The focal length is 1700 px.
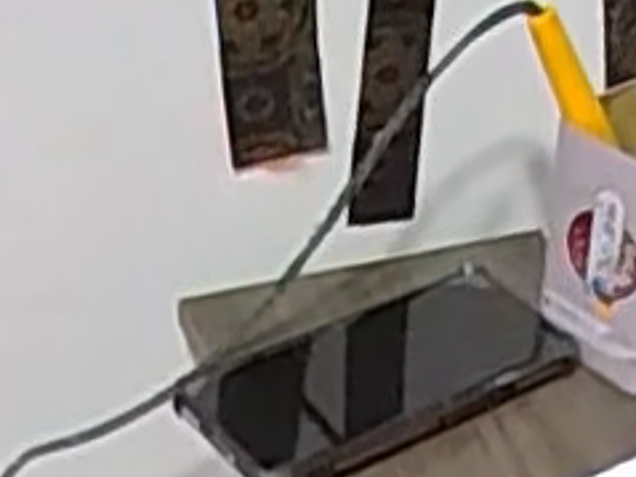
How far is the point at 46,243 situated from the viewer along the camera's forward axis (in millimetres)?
802

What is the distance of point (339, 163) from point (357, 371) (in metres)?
0.101

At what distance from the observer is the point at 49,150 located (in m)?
0.784

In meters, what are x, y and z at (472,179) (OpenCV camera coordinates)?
(0.076, -0.029, 0.841)

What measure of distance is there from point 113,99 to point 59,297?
0.098 metres

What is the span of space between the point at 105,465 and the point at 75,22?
237mm

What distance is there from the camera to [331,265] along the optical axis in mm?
824

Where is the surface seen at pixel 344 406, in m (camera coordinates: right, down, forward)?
(0.012, 0.078, 0.794)

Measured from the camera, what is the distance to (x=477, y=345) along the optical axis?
0.799 m

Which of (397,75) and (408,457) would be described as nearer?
(408,457)

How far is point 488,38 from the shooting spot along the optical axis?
0.707m

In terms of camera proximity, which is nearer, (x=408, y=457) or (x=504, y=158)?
(x=408, y=457)

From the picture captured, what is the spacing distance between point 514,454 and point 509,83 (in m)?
0.166

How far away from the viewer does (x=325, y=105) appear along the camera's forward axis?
0.797 meters

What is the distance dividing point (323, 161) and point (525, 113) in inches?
3.89

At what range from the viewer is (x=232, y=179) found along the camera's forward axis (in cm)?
81.7

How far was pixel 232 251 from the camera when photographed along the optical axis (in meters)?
0.813

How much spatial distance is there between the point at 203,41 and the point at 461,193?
0.523 feet

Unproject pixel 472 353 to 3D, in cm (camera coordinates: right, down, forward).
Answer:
(7.2, 5.4, 79.8)

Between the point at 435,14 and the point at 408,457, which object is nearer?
the point at 408,457

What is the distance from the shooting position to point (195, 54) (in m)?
0.771
